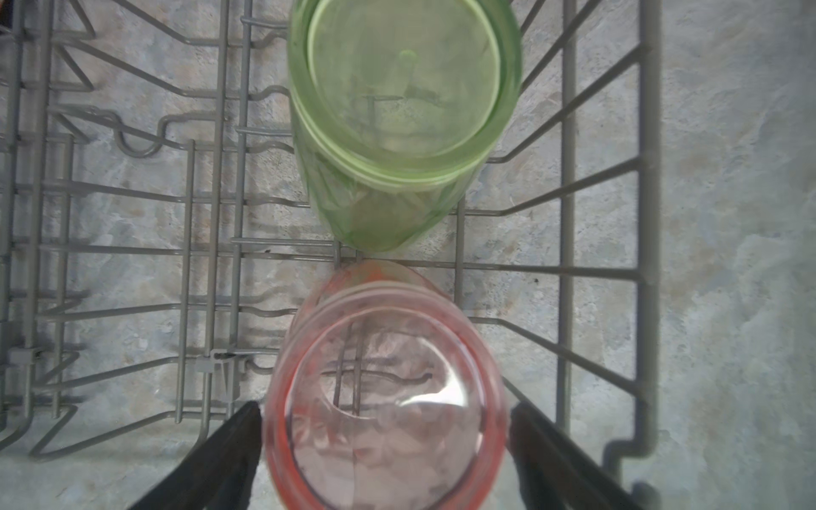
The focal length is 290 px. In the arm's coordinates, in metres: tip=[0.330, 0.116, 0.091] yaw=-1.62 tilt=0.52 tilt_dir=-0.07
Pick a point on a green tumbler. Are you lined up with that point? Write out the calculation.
Green tumbler: at (432, 54)
Spot straight below the gripper: (381, 352)
Gap right in the picture: about 0.013 m
Gap up in the picture: about 0.099 m
Picture right, in the arm's axes = (cos(yaw), sin(yaw)) = (cos(-1.62), sin(-1.62)) = (-0.049, -0.999)
Picture up, in the arm's axes = (-sin(yaw), cos(yaw)) = (0.999, -0.049)
Move = gap right * picture right + gap up * picture up = 0.013 * (-0.049, -0.999) + 0.099 * (0.999, -0.049) = (0.098, -0.018) m
Target = tip + move = (0.330, 0.116) + (0.098, -0.018) = (0.428, 0.098) m
Length of the move = sqrt(0.098^2 + (-0.018)^2) = 0.100 m
Lined up (within 0.02 m)? 0.100 >= 0.02, so no
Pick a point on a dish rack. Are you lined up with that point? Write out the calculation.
Dish rack: at (49, 144)
Spot straight below the gripper: (381, 352)
Gap right in the picture: about -0.194 m
Gap up in the picture: about 0.117 m
Picture right, in the arm's axes = (cos(yaw), sin(yaw)) = (cos(-1.62), sin(-1.62)) = (-0.049, -0.999)
Picture up, in the arm's axes = (-sin(yaw), cos(yaw)) = (0.999, -0.049)
Move = gap right * picture right + gap up * picture up = -0.194 * (-0.049, -0.999) + 0.117 * (0.999, -0.049) = (0.126, 0.188) m
Target = tip + move = (0.330, 0.116) + (0.126, 0.188) = (0.456, 0.304) m
Length of the move = sqrt(0.126^2 + 0.188^2) = 0.226 m
Lined up (within 0.02 m)? 0.226 >= 0.02, so no
